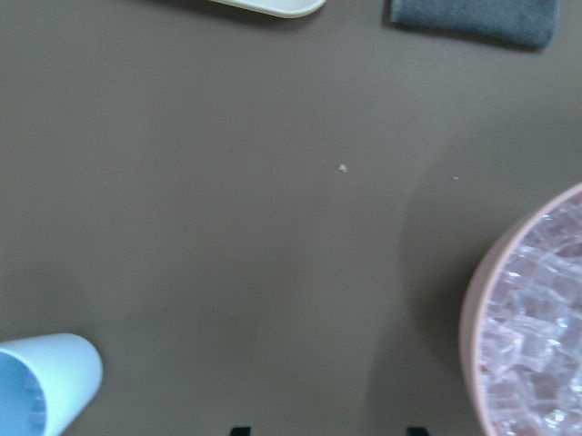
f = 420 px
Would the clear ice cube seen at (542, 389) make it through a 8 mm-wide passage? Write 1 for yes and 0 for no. 0
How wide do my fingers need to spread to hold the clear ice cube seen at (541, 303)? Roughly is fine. 18 mm
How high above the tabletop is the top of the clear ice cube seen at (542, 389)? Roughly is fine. It reaches 58 mm.
